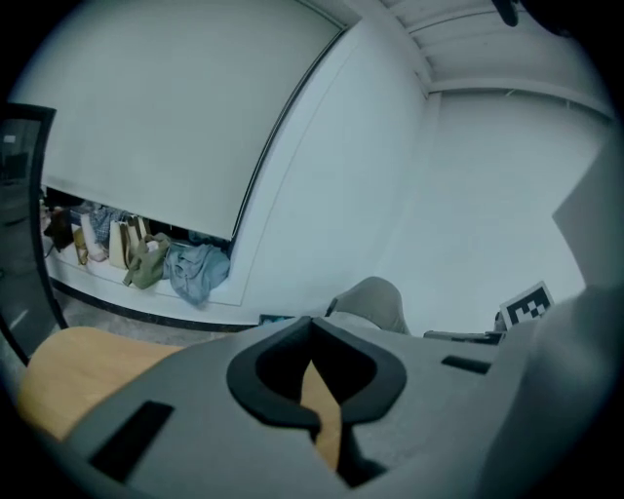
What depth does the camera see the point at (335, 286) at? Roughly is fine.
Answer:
1.22 m.
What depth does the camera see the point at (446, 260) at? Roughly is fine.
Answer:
0.85 m.
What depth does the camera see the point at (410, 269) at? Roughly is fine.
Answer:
1.03 m.
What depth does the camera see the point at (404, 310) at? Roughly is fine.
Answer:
1.00 m.
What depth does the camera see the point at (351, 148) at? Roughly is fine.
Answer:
0.81 m.
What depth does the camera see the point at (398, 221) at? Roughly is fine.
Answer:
1.16 m.
